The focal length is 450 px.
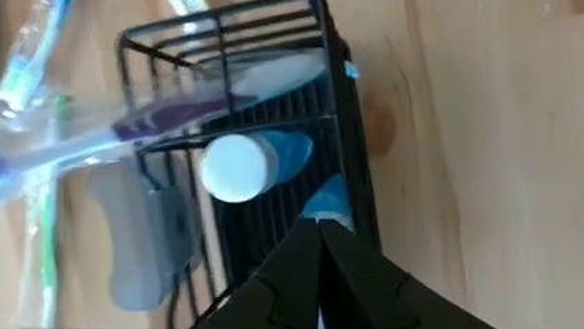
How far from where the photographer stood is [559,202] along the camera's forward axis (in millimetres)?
225

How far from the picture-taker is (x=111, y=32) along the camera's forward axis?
0.854ft

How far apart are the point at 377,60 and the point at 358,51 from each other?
1.1 cm

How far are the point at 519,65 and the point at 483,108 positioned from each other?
2.6 centimetres

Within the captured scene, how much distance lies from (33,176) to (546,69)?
22.5 centimetres

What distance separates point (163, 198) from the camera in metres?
0.164

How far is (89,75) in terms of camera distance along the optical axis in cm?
26.5

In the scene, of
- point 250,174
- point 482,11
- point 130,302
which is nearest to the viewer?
point 250,174

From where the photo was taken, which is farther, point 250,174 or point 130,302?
point 130,302

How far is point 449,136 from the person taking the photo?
0.762ft

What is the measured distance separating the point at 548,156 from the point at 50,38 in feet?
0.926

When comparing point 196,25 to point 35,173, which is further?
point 196,25

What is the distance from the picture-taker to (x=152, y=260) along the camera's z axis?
0.536ft

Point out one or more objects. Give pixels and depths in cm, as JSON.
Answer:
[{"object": "wrapped toothbrush", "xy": [36, 159], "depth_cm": 12.2}]

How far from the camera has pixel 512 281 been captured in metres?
0.231

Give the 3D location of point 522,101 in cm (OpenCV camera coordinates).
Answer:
(11.4, -3.1, 22.5)

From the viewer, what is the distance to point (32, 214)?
10.61 inches

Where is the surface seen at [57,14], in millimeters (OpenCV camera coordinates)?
(-139, -88, 257)
